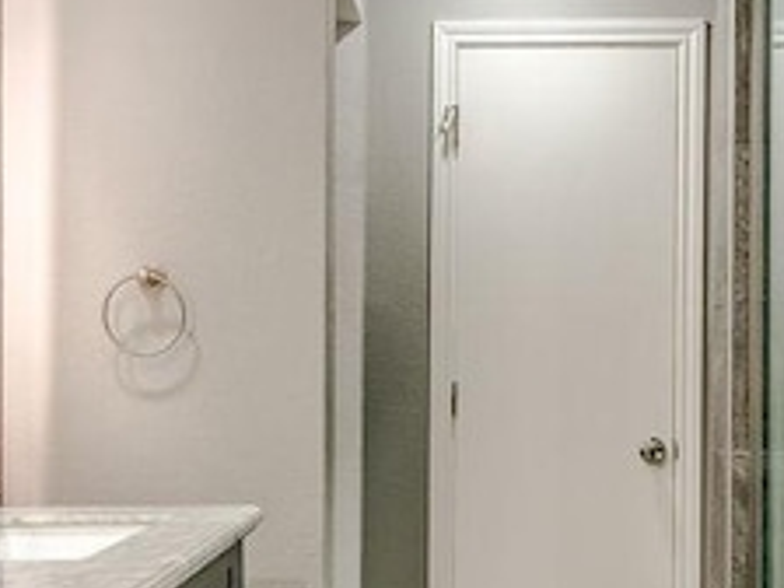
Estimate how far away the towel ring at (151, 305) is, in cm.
253.7
